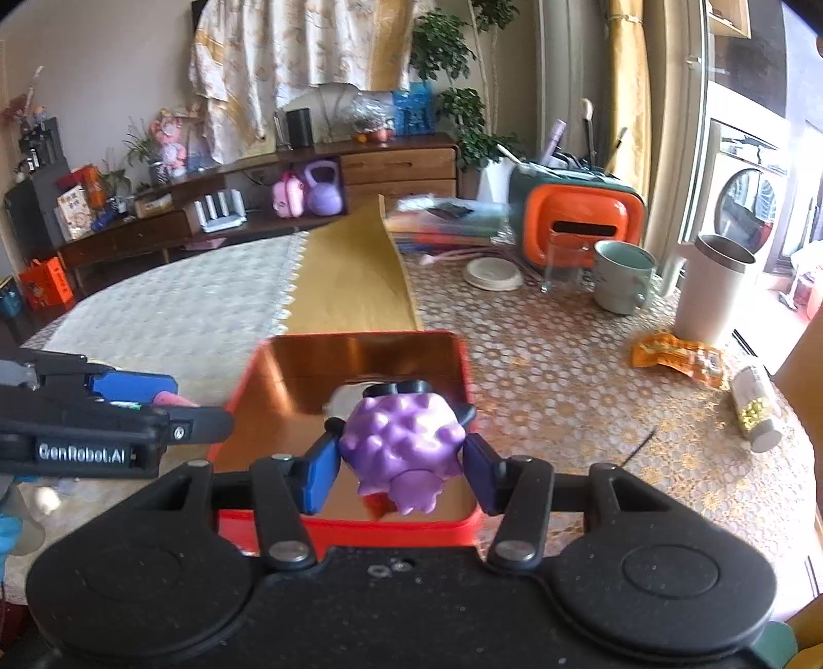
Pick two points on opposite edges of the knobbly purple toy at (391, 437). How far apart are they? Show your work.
Physical size ≈ 4.2 cm
Edges: (354, 409), (446, 479)
Size in the image = √((446 − 354)² + (479 − 409)²) = 116 px
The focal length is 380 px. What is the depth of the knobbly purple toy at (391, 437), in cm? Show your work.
Depth = focal length × physical size ÷ size in the image = 380 × 4.2 ÷ 116 = 13.8 cm
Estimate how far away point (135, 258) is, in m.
1.93
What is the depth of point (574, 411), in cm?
33.4
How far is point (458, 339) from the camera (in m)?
0.32
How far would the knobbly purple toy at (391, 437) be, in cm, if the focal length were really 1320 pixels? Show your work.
Depth = focal length × physical size ÷ size in the image = 1320 × 4.2 ÷ 116 = 47.8 cm
